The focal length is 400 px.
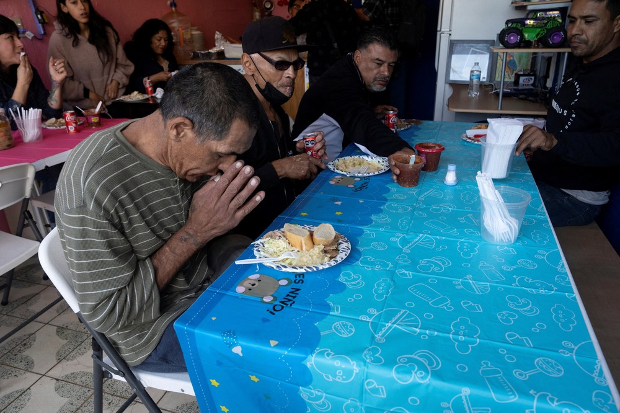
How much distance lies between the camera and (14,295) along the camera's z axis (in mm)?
2590

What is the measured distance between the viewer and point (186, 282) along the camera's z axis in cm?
140

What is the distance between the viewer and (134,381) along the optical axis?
1206 mm

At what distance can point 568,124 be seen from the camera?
7.00ft

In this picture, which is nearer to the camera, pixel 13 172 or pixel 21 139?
pixel 13 172

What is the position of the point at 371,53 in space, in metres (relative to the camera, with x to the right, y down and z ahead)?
(0.38, -0.94, 2.50)

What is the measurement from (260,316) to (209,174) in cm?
55

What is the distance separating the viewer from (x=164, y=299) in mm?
1318

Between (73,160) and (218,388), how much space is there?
2.42 ft

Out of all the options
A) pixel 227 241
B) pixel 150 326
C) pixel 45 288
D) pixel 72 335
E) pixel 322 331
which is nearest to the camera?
pixel 322 331

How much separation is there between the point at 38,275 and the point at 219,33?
12.6 feet

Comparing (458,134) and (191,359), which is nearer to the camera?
(191,359)

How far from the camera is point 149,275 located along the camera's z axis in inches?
46.6

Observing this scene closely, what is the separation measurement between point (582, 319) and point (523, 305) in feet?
0.40

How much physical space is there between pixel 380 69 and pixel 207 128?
66.7 inches

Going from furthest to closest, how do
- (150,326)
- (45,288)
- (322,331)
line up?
(45,288), (150,326), (322,331)

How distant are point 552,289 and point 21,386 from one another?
7.37 feet

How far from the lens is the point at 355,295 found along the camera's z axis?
105 centimetres

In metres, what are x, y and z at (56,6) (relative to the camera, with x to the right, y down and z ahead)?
(-2.42, -1.91, 3.86)

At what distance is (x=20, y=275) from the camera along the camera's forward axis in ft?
9.23

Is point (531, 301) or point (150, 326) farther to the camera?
point (150, 326)

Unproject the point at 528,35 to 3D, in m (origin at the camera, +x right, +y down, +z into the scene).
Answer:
(1.72, -1.35, 3.18)

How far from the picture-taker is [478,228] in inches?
54.2
